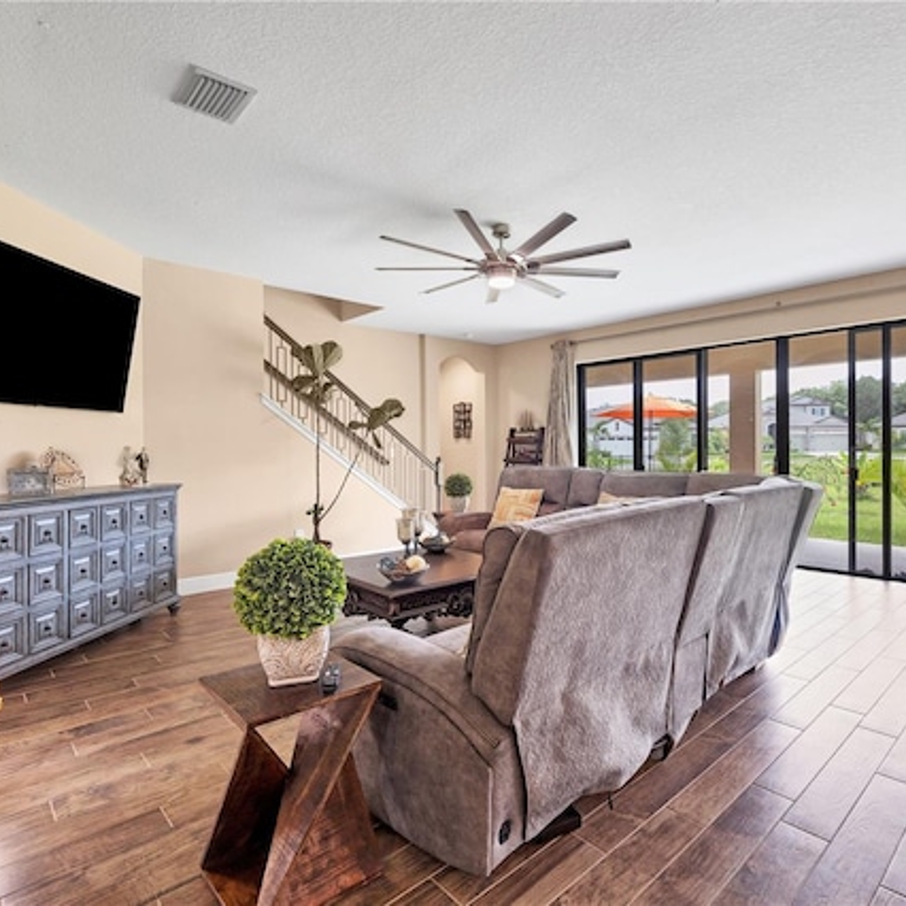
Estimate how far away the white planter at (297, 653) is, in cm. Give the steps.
Edge pixels: (258, 656), (330, 646)
Actual size ≈ 19.3 cm
Size in pixels = √((330 − 258)² + (656 − 646)²) = 73 px
Focal length ≈ 570 px
Distance = focal length × actual size ÷ size in pixels = 570 × 19.3 ÷ 73 = 150.7 cm
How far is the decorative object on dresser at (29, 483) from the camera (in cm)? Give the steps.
Edge pixels: (6, 482), (51, 480)
Actual size ≈ 27.6 cm
Size in pixels = √((51 − 6)² + (482 − 480)²) = 45 px
Distance = focal length × actual size ÷ size in pixels = 570 × 27.6 ÷ 45 = 349.6 cm
